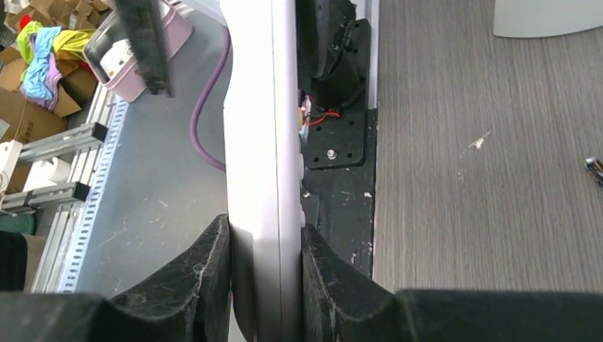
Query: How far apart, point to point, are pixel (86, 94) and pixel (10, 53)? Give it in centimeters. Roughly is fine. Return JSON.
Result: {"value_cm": 72}
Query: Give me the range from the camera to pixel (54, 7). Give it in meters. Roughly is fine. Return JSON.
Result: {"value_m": 2.72}
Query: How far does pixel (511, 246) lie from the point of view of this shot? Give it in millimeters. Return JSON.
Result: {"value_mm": 342}
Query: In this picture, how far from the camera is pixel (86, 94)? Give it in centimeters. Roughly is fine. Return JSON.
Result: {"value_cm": 242}
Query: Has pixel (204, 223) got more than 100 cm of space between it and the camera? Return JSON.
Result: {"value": false}
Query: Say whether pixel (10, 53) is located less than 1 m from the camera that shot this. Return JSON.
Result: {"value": false}
